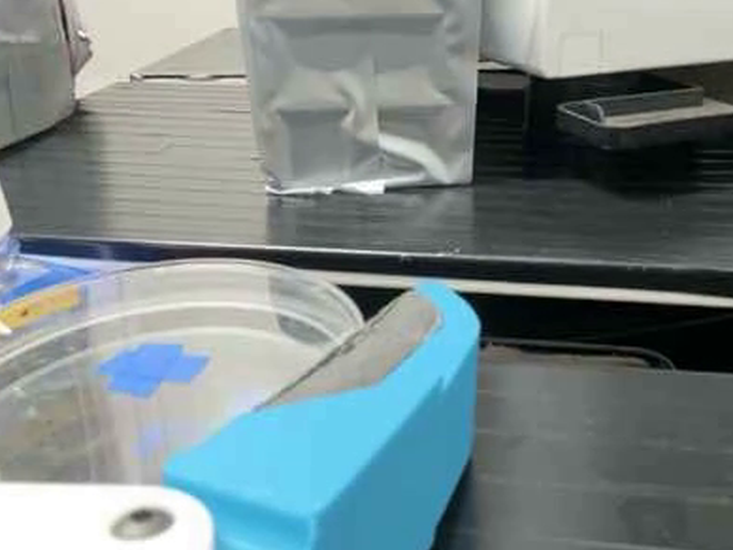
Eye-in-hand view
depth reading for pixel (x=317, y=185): 34.7 centimetres
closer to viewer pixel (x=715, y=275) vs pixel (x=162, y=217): pixel (x=715, y=275)
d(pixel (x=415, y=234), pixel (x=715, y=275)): 10.3 centimetres
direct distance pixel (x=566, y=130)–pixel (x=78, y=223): 19.8 centimetres
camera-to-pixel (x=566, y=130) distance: 32.5 centimetres
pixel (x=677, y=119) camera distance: 30.8 centimetres
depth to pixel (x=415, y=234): 30.0 centimetres
